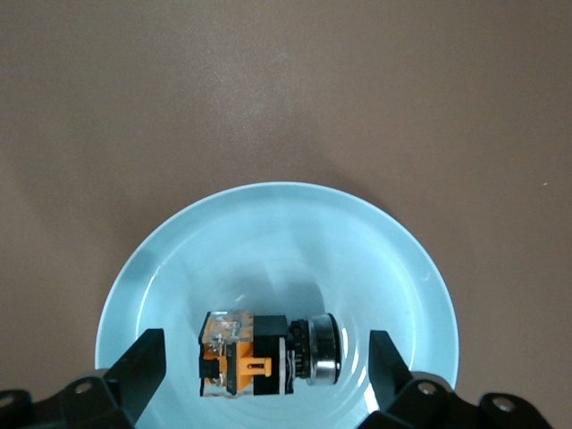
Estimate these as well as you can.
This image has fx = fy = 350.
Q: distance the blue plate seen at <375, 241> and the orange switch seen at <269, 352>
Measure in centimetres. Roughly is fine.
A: 8
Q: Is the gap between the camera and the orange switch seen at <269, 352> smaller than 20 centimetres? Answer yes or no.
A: Yes
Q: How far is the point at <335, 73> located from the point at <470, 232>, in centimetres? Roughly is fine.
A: 12
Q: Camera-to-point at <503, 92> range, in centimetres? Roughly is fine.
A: 20
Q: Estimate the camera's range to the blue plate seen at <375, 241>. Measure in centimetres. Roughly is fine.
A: 19
